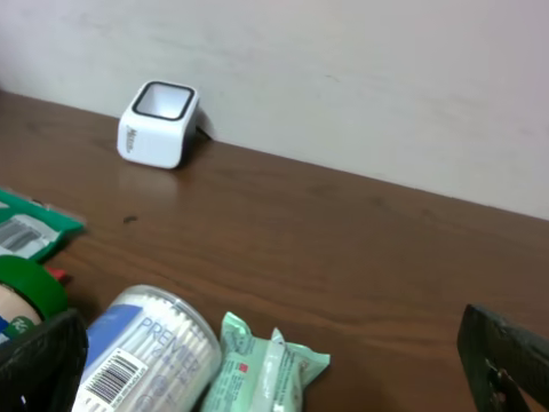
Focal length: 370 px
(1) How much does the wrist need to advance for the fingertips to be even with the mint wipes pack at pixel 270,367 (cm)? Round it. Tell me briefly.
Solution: About 10 centimeters along the axis.
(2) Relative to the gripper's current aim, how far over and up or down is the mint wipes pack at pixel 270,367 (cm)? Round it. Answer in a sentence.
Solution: It needs 0 centimeters to the right and 12 centimeters down.
